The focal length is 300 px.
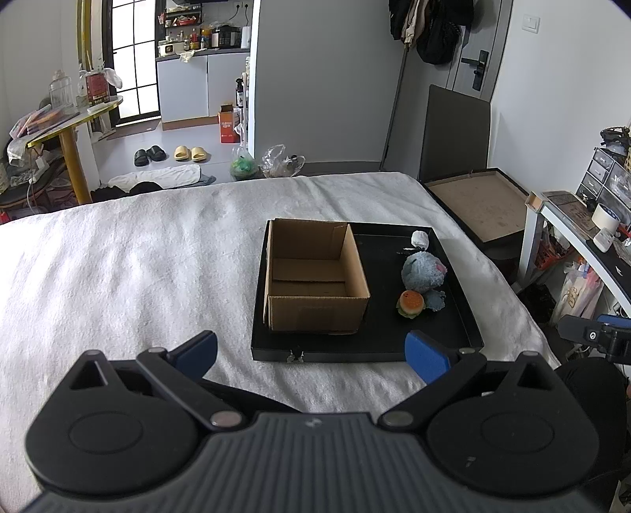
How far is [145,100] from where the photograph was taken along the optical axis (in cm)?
236.6

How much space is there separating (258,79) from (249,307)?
1.352 metres

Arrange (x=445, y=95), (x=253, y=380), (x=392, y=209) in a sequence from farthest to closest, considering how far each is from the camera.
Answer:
(x=445, y=95)
(x=392, y=209)
(x=253, y=380)

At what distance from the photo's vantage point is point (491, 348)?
461mm

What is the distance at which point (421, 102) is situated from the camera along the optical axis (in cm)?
138.2

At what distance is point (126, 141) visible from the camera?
83.47 inches

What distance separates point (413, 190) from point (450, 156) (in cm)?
28.8

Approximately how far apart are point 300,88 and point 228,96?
119.7cm

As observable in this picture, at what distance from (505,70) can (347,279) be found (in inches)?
43.80

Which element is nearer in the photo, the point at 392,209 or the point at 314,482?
the point at 314,482

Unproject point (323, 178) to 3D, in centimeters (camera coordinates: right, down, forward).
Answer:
(3.5, -25.0, 85.4)

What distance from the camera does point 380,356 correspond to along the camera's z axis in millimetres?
421

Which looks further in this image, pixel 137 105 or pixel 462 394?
pixel 137 105

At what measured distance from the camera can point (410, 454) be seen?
4.7cm

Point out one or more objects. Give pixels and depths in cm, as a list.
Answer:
- blue plush toy (422, 272): 49.9 cm
- shallow brown-bottomed box (477, 205): 82.9 cm
- small burger-shaped toy (411, 304): 48.9 cm
- black tray (465, 316): 49.2 cm

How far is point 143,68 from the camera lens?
2.115 m

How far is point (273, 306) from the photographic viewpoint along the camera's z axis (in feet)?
1.302

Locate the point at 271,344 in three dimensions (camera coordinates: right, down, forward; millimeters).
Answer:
(-59, 122, 421)
